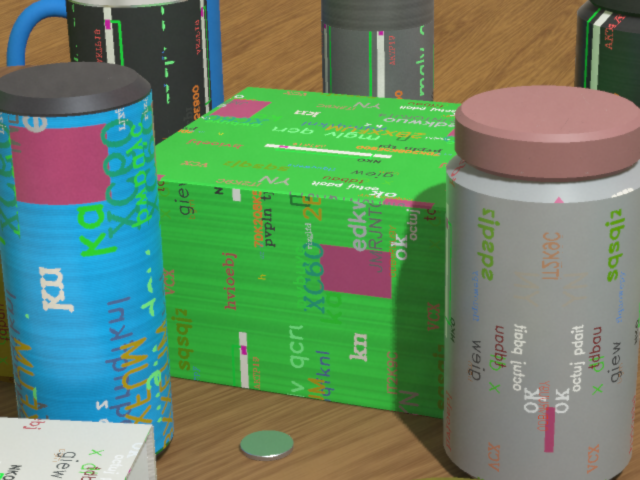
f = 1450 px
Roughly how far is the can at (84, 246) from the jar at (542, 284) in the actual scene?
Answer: 14.3 cm
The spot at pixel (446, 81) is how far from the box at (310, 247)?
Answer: 289.2 cm
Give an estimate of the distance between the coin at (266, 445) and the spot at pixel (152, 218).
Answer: 9.3 cm
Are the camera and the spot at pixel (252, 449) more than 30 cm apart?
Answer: yep
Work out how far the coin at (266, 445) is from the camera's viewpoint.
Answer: 50.7 cm
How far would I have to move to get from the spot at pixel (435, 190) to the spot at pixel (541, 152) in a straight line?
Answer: 8.9 cm
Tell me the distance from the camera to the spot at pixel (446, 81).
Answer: 337.2 cm
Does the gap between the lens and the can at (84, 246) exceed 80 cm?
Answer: nope
